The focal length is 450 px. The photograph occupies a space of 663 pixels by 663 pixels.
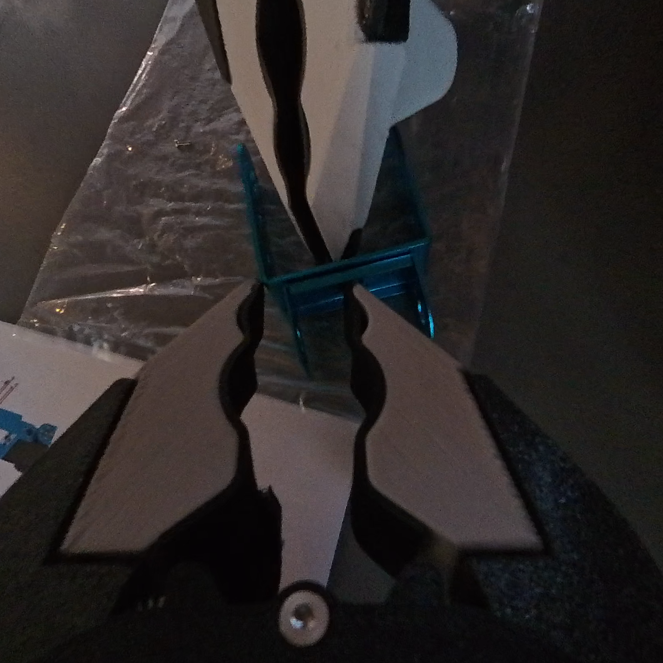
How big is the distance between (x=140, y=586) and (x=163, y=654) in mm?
13

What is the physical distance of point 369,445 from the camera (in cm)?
7.9

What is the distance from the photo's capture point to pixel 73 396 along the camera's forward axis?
0.166m

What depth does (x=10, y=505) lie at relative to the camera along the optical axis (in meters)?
0.066

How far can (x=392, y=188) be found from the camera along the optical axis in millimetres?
169

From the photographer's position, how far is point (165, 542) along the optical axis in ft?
0.205

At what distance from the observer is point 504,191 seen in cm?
16.9

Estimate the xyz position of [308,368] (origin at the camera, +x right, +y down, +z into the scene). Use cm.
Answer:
(-0.9, 1.3, 15.6)

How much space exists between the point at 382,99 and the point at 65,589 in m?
0.119

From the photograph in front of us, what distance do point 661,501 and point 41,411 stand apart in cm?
20.8

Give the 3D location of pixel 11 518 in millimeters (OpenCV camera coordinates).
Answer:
(-47, 28, 64)

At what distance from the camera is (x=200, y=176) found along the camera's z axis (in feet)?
0.618

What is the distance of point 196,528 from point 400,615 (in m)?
0.031

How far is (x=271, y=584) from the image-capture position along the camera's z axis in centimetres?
13.8

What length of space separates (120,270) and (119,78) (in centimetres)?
10.5

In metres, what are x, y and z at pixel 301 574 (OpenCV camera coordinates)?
(-0.010, 0.075, 0.138)

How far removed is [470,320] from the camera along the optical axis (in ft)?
0.512
